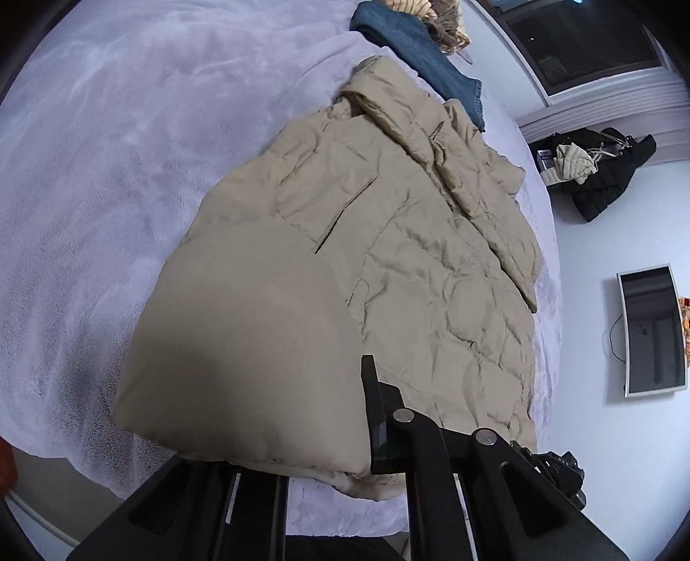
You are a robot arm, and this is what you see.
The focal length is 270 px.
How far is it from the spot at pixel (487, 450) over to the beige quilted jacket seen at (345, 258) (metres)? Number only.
0.154
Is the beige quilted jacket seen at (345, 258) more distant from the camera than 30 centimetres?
No.
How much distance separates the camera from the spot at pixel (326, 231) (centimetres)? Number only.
18.5
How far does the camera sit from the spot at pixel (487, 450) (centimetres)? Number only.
6.3
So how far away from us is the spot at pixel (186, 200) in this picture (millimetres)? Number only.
145
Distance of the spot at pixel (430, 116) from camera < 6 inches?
No.
